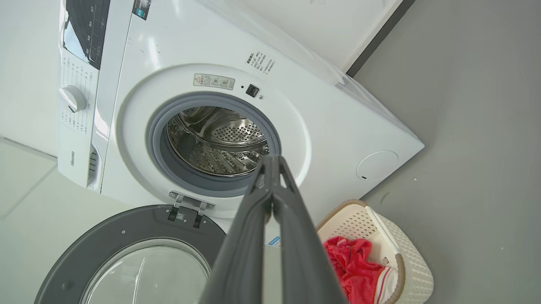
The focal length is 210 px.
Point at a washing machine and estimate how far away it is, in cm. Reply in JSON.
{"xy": [196, 93], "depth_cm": 44.6}
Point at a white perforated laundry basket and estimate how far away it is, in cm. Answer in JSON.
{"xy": [353, 222], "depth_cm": 56.7}
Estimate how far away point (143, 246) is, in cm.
52.6
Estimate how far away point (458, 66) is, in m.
0.562
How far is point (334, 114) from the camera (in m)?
0.462
